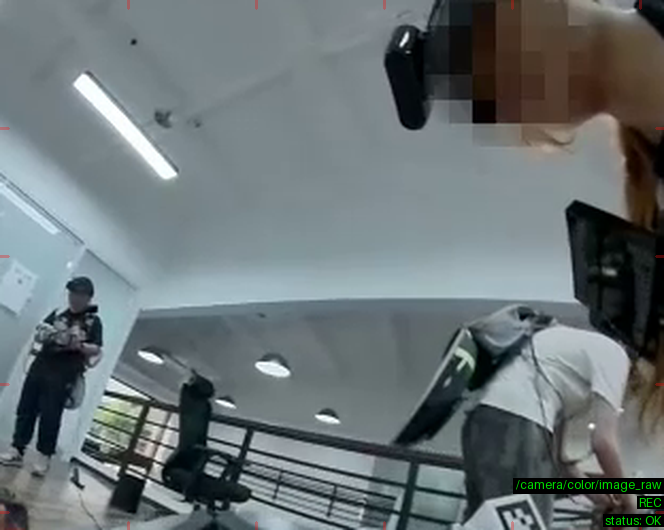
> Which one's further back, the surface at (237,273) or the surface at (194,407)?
The surface at (237,273) is further.
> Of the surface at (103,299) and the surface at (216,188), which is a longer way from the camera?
The surface at (216,188).
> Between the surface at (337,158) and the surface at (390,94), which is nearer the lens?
The surface at (390,94), I think.
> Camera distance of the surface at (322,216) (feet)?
Estimated at 12.5 ft.
